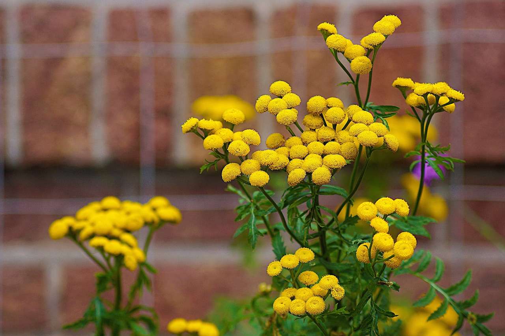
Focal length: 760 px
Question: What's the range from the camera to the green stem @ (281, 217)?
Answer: 13.5 inches

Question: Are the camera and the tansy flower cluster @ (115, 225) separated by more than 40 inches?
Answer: no

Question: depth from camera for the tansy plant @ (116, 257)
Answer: 15.7 inches

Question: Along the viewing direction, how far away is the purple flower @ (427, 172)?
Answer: 22.4 inches

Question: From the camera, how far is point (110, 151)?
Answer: 24.3 inches

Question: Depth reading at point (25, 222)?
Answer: 25.0 inches

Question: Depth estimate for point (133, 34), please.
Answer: 24.4 inches

